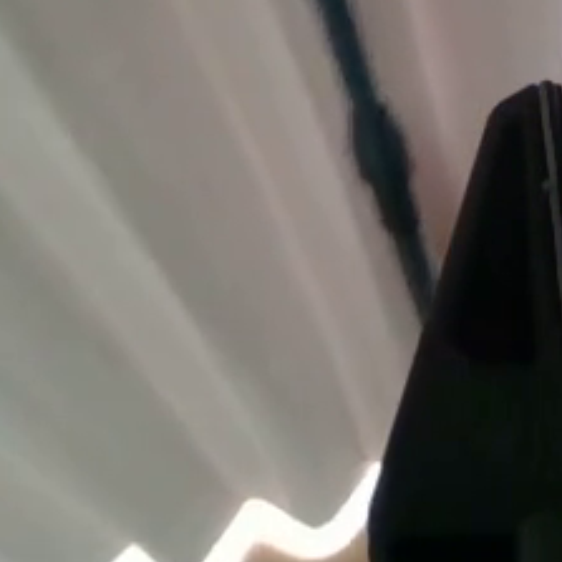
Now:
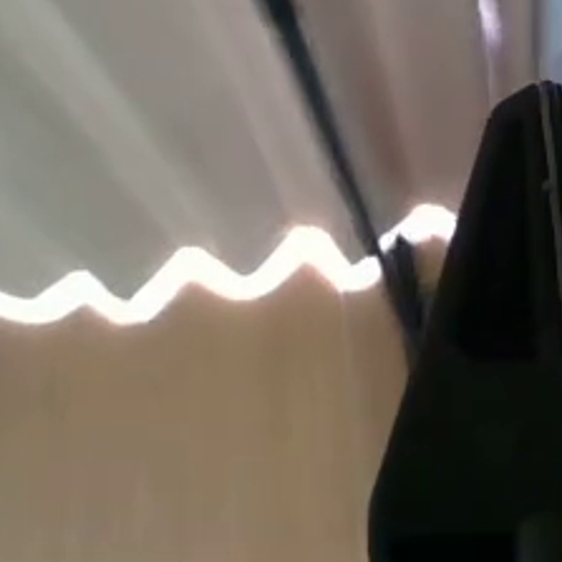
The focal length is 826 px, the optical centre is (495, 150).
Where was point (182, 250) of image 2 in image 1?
[248, 505]
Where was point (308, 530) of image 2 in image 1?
out of view
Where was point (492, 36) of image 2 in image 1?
out of view
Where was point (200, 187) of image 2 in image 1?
[273, 427]
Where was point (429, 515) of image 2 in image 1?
on the gripper
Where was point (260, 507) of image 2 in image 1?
out of view
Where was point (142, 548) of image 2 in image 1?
out of view
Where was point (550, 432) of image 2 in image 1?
on the gripper
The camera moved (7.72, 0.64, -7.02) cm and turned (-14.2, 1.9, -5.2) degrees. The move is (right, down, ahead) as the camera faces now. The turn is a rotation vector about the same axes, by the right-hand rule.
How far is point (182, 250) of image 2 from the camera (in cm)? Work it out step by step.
In image 1: (248, 505)
Lens distortion: small
Without the rotation = (248, 505) rotated by (14.2, -1.9, 5.2) degrees = (215, 261)
Shift in x = 215 - 182 = 33 px
Pixels from centre = 215 - 495 = -280 px
Depth = (focal length * move right - pixels from centre * move ahead) / shift = (826 * 7.72 - (-280) * (-7.02)) / 33 = (6376.72 - 1965.6) / 33 = 4411.12 / 33 = 133.7 cm
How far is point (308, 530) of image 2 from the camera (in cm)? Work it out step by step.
In image 1: out of view, so can't triangulate
Estimated depth ~ 117.5 cm
